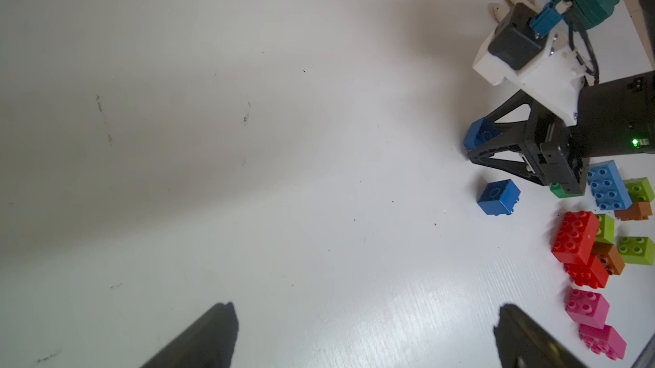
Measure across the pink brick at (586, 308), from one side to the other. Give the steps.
Real size: about 3.8 cm
Opposite edges: (583, 324), (591, 292)
Size in the image = sqrt((591 - 583)^2 + (324 - 292)^2) = 33 px
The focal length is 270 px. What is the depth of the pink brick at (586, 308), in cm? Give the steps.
Distance = focal length * real size / size in the image = 270 * 3.8 / 33 = 31.1 cm
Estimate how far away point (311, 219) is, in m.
0.237
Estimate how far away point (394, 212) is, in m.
0.269
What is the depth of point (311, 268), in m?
0.229
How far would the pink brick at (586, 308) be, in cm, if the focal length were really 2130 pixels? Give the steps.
Distance = focal length * real size / size in the image = 2130 * 3.8 / 33 = 245.3 cm
